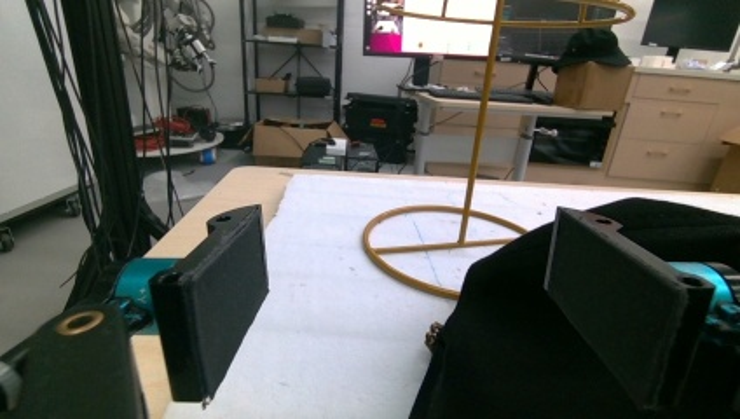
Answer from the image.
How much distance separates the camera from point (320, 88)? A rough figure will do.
It's about 115 in away.
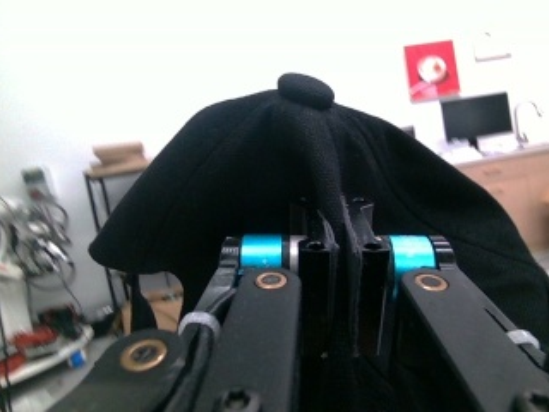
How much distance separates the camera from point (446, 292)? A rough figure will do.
It's about 3 in away.
